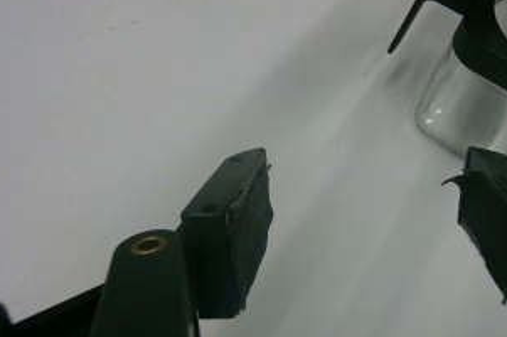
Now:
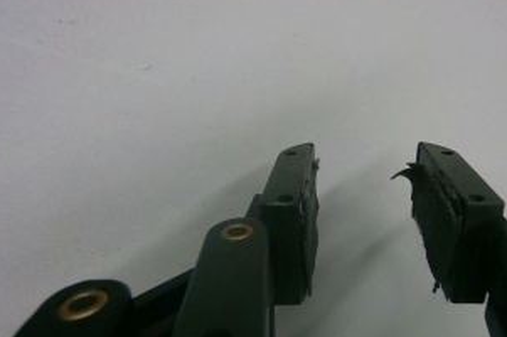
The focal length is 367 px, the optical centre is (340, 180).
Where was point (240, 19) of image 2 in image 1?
[19, 199]
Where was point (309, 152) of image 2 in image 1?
on the gripper
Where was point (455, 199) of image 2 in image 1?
on the gripper
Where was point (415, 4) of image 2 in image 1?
[167, 122]
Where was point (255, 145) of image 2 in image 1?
[49, 301]
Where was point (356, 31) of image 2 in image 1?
[118, 170]
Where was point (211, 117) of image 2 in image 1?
[10, 292]
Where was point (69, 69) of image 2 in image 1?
out of view
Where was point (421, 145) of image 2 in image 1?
on the gripper
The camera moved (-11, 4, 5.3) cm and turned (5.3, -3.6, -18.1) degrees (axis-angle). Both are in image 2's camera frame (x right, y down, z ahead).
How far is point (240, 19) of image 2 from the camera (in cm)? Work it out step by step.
Match in image 1: (19, 199)
Lens distortion: small
Corrected for the turn = (19, 199) rotated by (-5.3, 3.6, 18.1) degrees = (62, 139)
Disparity in x = 62 - 240 = -178 px
Pixels from centre = 62 - 340 = -278 px
Depth = (focal length * move right - pixels from centre * move ahead) / disparity = (367 * (-11) - (-278) * 5.3) / (-178) = (-4037 - (-1473.4)) / (-178) = -2563.6 / (-178) = 14.4 cm
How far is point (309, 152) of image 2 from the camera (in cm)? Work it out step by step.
Match in image 1: it moves with the camera, so can't triangulate
Estimated depth ≈ 9.8 cm
